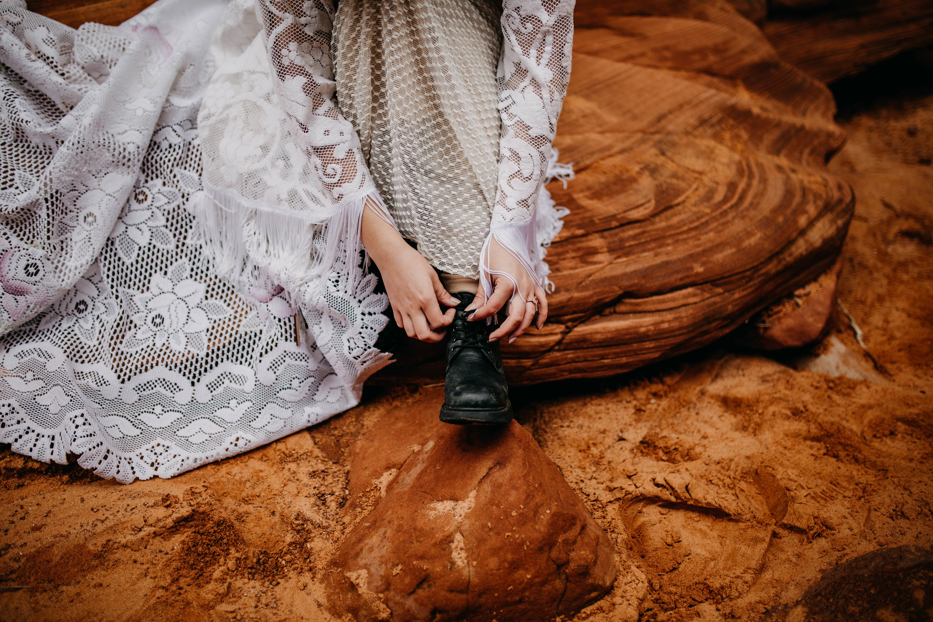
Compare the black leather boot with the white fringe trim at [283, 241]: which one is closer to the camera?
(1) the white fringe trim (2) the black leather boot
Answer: 2
